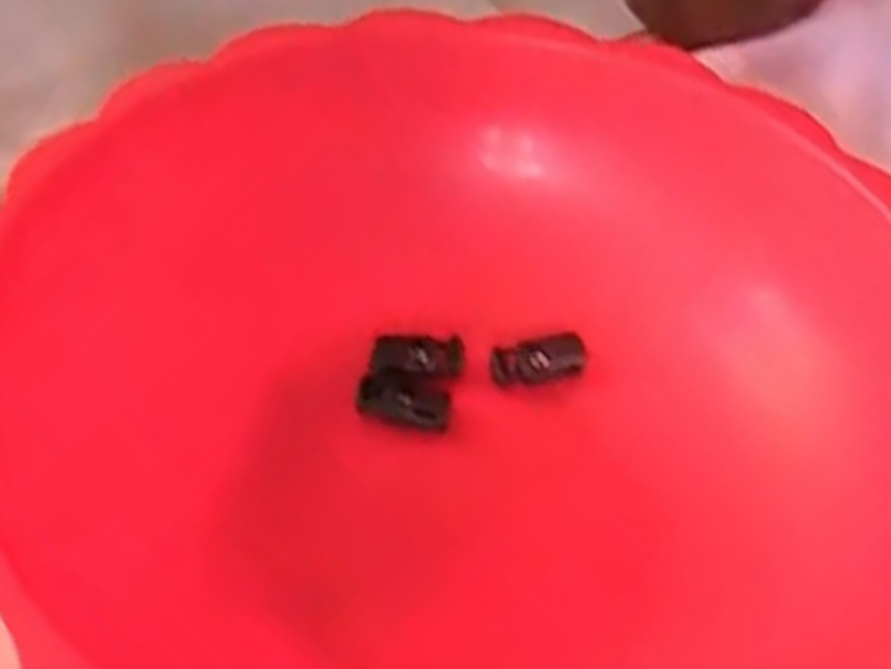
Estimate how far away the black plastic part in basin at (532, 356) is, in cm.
39.0
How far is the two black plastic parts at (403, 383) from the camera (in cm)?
38.3
